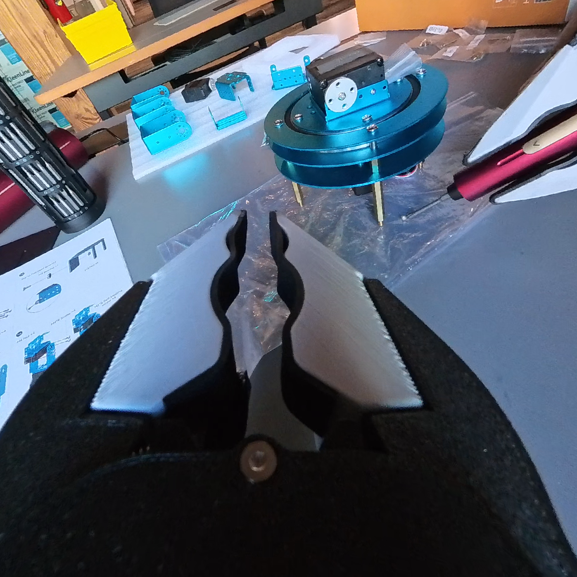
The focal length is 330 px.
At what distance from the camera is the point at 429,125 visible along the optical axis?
7.61 inches

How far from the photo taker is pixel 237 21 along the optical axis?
113.9 cm

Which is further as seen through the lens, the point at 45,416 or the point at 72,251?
the point at 72,251

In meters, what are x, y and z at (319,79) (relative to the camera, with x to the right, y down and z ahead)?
(0.019, -0.128, 0.189)

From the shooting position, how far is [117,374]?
0.226ft

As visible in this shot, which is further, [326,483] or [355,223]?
[355,223]

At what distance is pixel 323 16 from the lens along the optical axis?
3118mm

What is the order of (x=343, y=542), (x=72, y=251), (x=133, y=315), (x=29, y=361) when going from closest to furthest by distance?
(x=343, y=542) < (x=133, y=315) < (x=29, y=361) < (x=72, y=251)

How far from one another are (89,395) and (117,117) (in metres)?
0.70

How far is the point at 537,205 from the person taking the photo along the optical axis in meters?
0.22

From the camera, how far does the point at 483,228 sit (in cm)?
21.8

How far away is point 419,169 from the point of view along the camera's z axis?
0.876 ft

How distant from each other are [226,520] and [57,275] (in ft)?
1.12

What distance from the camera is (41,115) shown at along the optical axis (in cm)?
321.5

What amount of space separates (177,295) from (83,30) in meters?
1.47

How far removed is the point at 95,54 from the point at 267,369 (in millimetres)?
1451

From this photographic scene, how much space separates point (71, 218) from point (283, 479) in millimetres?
391

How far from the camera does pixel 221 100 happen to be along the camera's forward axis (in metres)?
0.47

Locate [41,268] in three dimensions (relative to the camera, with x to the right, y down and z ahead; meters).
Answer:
(-0.254, -0.022, 0.323)

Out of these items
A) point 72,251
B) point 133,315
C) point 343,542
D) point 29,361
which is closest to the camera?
point 343,542

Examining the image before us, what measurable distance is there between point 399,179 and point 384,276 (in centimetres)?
10.0

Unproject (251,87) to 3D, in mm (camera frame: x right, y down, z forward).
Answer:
(-55, -301, 457)

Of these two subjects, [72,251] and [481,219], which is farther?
[72,251]
